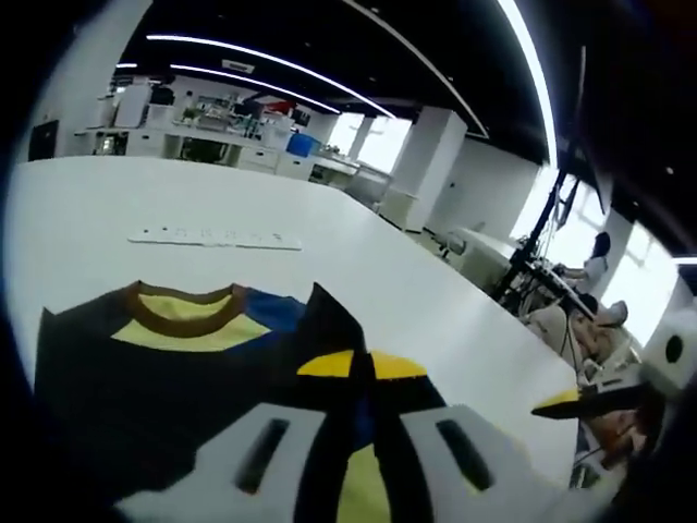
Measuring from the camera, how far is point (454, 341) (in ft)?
1.01

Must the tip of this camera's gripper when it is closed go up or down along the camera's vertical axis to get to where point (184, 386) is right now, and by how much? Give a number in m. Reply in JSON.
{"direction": "down", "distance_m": 0.043}

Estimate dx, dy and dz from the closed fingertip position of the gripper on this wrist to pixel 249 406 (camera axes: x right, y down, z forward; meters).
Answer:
(-0.075, 0.057, 0.001)

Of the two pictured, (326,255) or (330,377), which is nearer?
(330,377)

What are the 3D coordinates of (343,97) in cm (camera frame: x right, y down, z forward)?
(-44.5, -457.6, 547.5)

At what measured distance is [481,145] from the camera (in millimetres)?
4247

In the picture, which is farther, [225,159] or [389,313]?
[225,159]

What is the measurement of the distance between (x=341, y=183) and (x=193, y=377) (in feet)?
10.64

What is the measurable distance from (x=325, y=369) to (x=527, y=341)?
523 millimetres

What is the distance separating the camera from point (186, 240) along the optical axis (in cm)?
26.4

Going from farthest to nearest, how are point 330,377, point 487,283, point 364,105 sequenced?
point 364,105
point 487,283
point 330,377

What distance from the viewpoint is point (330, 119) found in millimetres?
6010

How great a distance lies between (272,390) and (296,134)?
2567 mm

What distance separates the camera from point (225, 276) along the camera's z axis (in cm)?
24.5

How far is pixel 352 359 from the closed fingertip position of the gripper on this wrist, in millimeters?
27

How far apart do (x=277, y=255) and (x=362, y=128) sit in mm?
6575

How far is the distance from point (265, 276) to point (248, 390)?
0.17m

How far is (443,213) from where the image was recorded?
4.95m

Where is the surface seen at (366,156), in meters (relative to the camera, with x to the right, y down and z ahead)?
(0.200, -2.705, 5.803)

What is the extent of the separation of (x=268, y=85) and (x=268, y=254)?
6.77 meters

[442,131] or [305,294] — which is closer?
[305,294]

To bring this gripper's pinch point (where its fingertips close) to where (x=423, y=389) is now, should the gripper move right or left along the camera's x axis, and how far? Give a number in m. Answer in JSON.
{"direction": "right", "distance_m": 0.027}

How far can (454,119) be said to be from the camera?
11.955 feet

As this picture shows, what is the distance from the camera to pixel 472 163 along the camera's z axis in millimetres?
4441

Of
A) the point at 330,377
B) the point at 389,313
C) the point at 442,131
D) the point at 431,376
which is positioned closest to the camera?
the point at 330,377

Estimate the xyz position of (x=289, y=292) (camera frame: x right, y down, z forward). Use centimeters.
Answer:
(-8.6, 4.4, 27.3)

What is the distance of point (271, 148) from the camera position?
6.426ft
